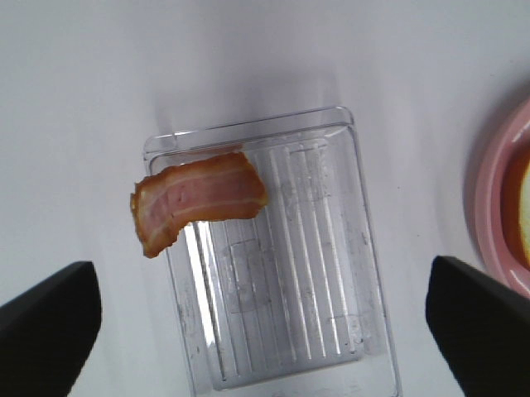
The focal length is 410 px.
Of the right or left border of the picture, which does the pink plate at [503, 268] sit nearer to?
right

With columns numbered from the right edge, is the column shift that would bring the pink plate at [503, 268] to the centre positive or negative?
positive

